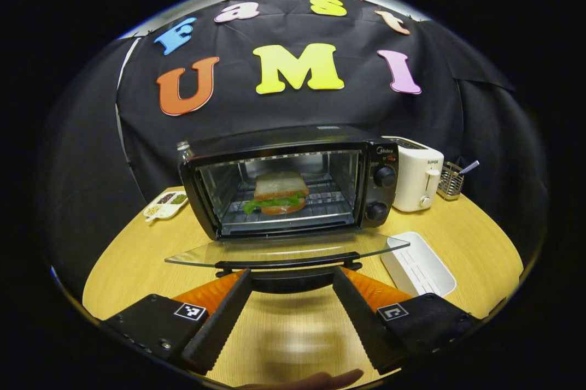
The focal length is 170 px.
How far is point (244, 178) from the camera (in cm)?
43.9
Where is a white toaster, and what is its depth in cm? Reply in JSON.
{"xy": [420, 163], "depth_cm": 26.5}
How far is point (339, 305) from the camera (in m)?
0.190
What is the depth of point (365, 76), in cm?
49.1
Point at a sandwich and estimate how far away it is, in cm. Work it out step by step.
Location: (282, 191)
Edges: (254, 193), (308, 193)
Apparent size = 308 − 254 = 54 px
True size ≈ 9.6 cm
Depth = focal length × true size / apparent size = 170 × 9.6 / 54 = 30.2 cm
